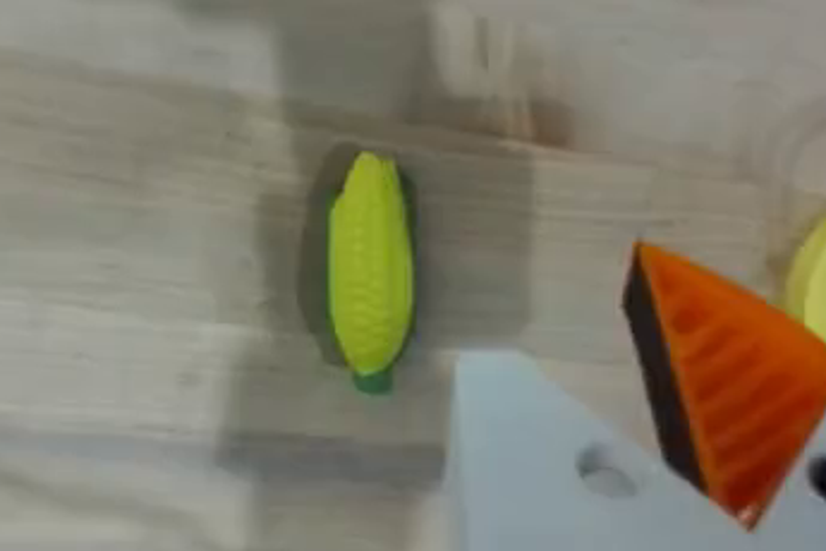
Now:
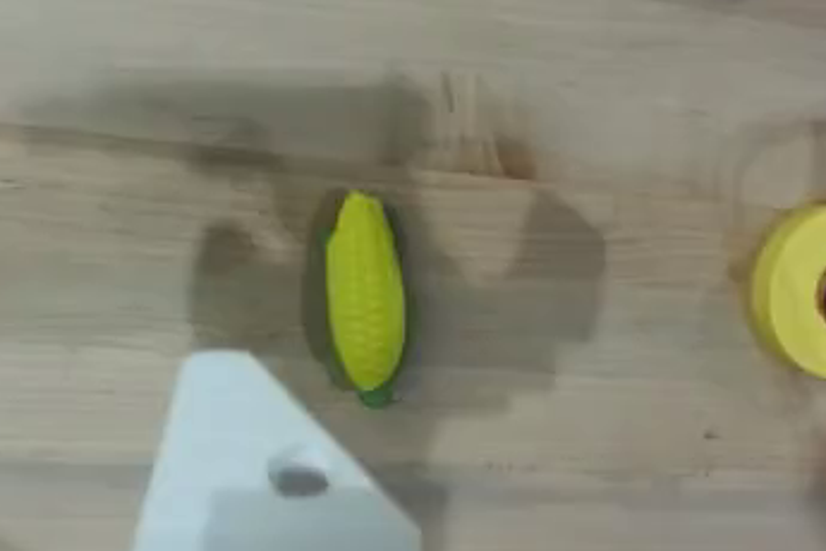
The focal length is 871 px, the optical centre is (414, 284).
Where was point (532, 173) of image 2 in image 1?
[567, 141]
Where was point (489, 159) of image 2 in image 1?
[521, 121]
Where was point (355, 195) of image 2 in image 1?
[366, 153]
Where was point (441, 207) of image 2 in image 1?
[463, 173]
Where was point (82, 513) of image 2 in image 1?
[45, 483]
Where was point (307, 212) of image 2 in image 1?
[311, 169]
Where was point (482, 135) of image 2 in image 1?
[516, 93]
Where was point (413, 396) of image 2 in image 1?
[412, 382]
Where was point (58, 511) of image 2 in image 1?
[19, 479]
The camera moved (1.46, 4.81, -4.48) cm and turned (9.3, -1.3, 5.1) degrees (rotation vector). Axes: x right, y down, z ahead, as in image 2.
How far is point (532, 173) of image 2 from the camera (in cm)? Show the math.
Same point in image 1: (567, 141)
Lens distortion: small
Corrected for the turn = (567, 141) rotated by (-9.3, 1.3, -5.1) degrees = (578, 269)
Shift in y = 269 - 173 = 96 px
Pixels from centre = 269 - 284 = -15 px
Depth = (focal length × move down - pixels from centre × move ahead) / shift = (871 × 4.81 - (-15) × (-4.48)) / 96 = (4189.51 - 67.2) / 96 = 4122.31 / 96 = 42.9 cm
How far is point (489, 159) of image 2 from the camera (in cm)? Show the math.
Same point in image 1: (521, 121)
Lens distortion: small
Corrected for the turn = (521, 121) rotated by (-9.3, 1.3, -5.1) degrees = (531, 254)
Shift in y = 254 - 159 = 95 px
Pixels from centre = 254 - 284 = -30 px
Depth = (focal length × move down - pixels from centre × move ahead) / shift = (871 × 4.81 - (-30) × (-4.48)) / 95 = (4189.51 - 134.4) / 95 = 4055.11 / 95 = 42.7 cm
